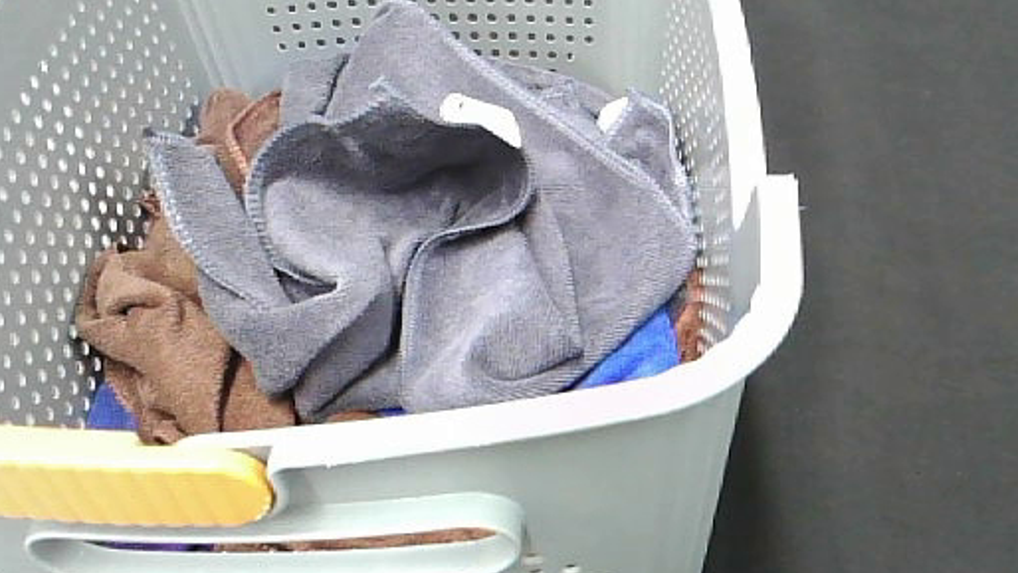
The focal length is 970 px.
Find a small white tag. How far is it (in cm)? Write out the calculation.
Location: (478, 117)
Edges: (440, 103), (519, 131)
Apparent size = √((519 − 440)² + (131 − 103)²) = 84 px
Physical size ≈ 3.1 cm
Depth = focal length × physical size ÷ apparent size = 970 × 3.1 ÷ 84 = 35.8 cm
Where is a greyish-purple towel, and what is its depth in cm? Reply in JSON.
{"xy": [440, 230], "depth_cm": 42.3}
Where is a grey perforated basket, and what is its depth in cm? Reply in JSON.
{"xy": [610, 494], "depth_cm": 24.2}
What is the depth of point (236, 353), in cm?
38.9
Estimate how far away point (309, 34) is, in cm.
52.2
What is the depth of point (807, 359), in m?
0.461
